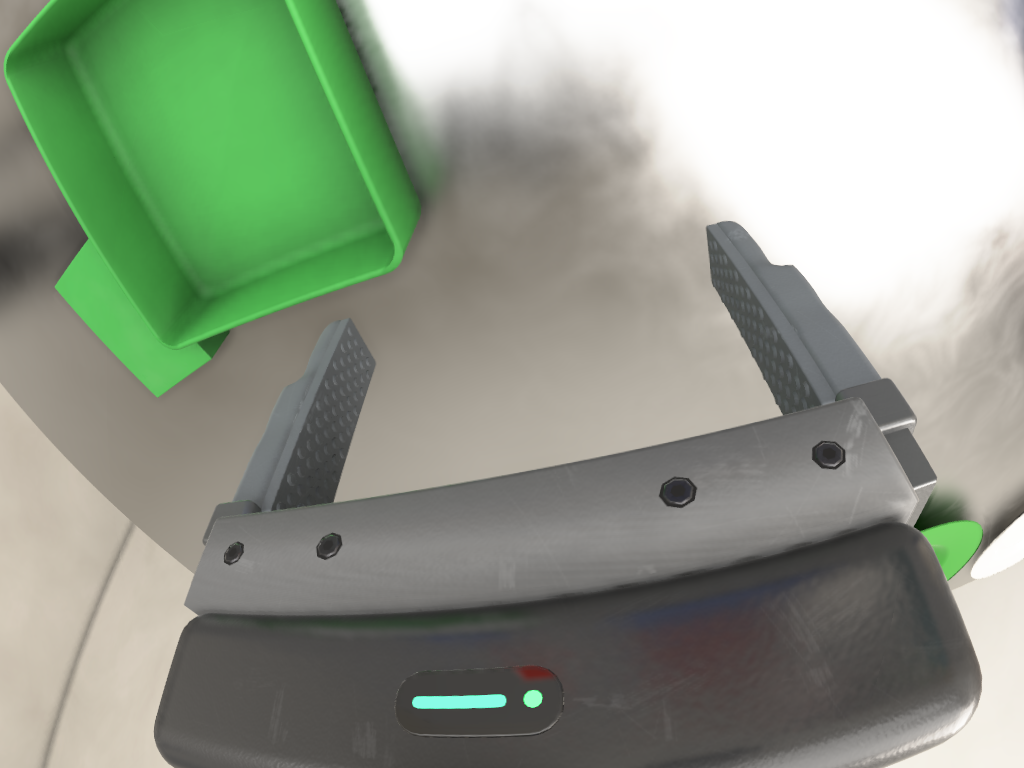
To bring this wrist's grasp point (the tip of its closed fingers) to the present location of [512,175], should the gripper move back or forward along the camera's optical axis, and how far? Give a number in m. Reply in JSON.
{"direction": "forward", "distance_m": 0.044}

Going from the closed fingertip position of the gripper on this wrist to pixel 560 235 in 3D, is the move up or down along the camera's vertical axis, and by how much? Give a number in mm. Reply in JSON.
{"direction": "up", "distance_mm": 37}

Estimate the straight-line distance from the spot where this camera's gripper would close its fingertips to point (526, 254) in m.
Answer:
0.075

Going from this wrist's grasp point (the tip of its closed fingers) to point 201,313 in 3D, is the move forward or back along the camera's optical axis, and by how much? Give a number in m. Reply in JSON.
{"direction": "forward", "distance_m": 0.064}

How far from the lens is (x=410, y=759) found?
4.4cm

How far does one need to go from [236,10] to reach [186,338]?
0.141 m

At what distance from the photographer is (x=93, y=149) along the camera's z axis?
159 mm

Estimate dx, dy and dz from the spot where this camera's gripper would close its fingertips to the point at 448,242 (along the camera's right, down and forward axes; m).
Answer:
(-0.032, -0.035, 0.065)

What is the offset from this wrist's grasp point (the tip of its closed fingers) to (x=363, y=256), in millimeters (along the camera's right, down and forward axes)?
(-62, -23, 39)

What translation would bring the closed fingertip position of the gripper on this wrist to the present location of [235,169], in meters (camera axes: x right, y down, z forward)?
(-0.124, -0.066, 0.035)

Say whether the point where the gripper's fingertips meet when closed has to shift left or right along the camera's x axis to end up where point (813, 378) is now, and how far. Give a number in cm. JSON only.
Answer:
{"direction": "right", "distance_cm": 5.0}

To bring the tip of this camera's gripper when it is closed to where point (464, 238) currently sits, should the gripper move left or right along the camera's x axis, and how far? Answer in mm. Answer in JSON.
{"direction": "left", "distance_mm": 25}

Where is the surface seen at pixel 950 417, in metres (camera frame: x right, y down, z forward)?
(0.326, 0.025, 0.286)

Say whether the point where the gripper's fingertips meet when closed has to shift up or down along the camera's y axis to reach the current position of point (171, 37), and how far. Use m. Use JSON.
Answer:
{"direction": "up", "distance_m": 0.115}

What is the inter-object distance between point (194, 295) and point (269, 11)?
14.1 cm

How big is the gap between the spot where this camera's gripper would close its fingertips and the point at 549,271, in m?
0.078

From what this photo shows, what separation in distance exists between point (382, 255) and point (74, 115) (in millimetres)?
164

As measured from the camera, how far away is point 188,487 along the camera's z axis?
345 millimetres

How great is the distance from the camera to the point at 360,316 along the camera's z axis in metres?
0.242

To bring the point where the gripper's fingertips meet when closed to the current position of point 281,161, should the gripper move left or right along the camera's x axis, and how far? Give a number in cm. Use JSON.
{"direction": "left", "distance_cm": 10.1}
